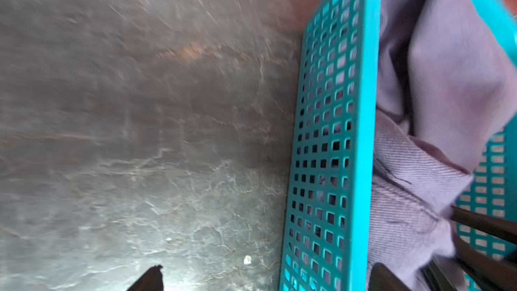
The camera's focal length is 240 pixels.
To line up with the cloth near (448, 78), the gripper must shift right.
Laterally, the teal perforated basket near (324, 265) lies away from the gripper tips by 0.04 m right.
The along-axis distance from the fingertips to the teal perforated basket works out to 0.04 m.
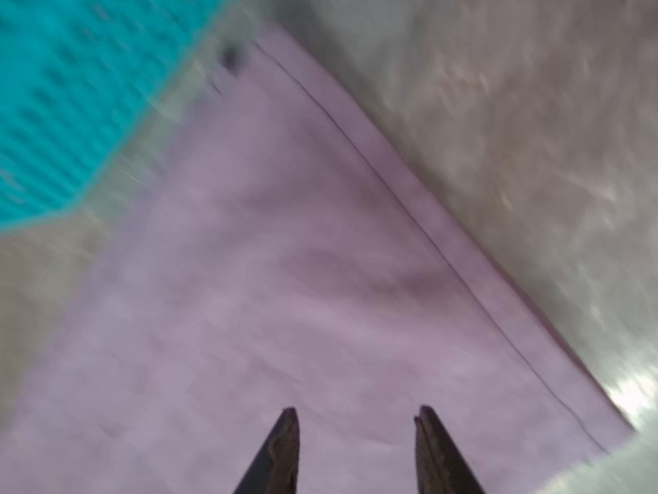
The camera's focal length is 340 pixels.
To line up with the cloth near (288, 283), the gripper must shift left.
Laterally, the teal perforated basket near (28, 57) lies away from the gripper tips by 0.11 m left.
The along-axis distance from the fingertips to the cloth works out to 0.09 m.
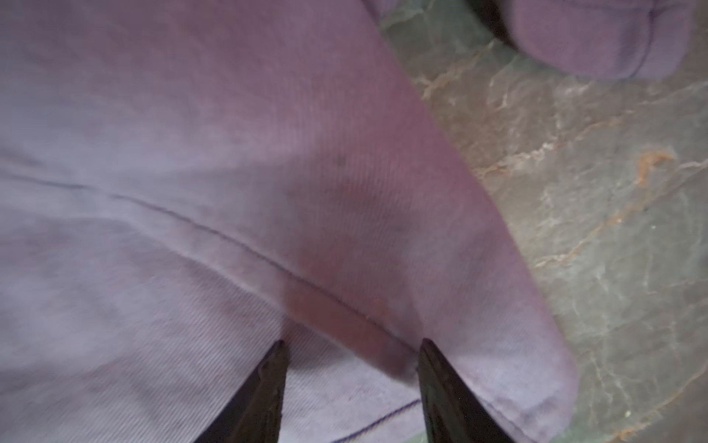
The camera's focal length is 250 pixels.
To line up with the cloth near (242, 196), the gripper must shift left.
